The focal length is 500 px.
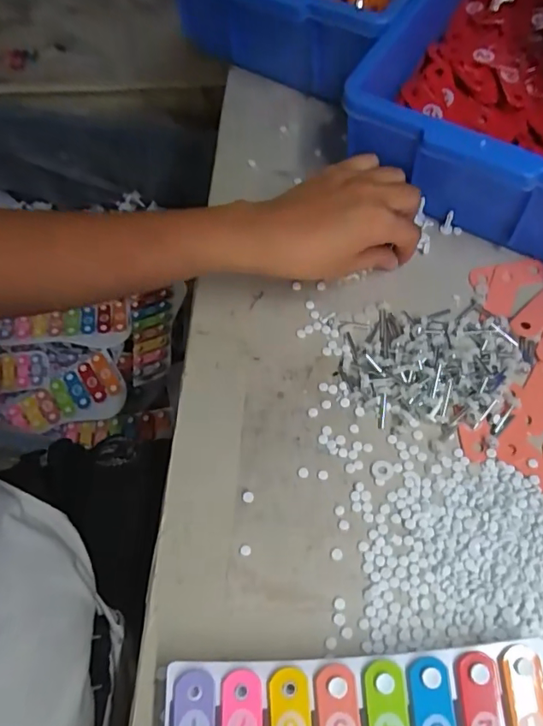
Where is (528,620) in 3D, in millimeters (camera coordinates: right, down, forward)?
(171, 172, 298)

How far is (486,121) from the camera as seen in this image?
45.8 centimetres

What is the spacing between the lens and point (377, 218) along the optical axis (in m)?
0.380

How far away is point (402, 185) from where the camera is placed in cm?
40.0

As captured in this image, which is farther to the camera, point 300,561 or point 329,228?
point 329,228

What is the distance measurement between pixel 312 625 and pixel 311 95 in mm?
508

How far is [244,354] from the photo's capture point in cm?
41.8

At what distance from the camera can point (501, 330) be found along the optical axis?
0.402 m

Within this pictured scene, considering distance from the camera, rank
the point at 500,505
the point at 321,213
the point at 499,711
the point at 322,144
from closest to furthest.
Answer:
the point at 499,711, the point at 500,505, the point at 321,213, the point at 322,144

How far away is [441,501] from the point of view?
346 mm

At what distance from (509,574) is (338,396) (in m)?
0.178

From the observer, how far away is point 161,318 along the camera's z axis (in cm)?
96.5

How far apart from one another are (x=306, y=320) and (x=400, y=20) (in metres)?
0.271

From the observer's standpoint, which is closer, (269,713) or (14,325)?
(269,713)

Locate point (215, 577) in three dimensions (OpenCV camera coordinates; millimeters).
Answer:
(-37, 151, 337)

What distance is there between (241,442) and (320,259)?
0.151m

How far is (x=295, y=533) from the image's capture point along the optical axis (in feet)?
1.141

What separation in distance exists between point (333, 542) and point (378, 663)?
0.283 ft

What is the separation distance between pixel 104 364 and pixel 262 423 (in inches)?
22.99

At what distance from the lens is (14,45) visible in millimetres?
1218

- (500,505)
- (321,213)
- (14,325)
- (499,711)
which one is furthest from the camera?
(14,325)

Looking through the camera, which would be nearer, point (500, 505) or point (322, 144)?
point (500, 505)

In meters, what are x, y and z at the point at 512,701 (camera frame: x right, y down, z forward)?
(0.139, 0.196, 0.255)
